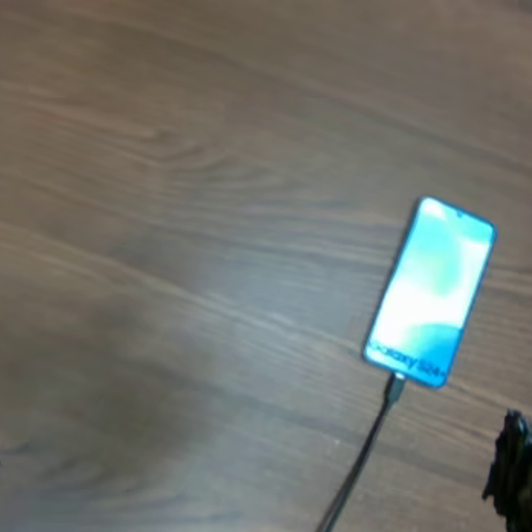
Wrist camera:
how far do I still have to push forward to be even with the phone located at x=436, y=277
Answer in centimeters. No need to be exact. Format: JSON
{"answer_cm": 32}
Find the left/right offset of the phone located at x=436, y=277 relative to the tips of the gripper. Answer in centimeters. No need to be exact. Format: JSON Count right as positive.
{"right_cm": 18}
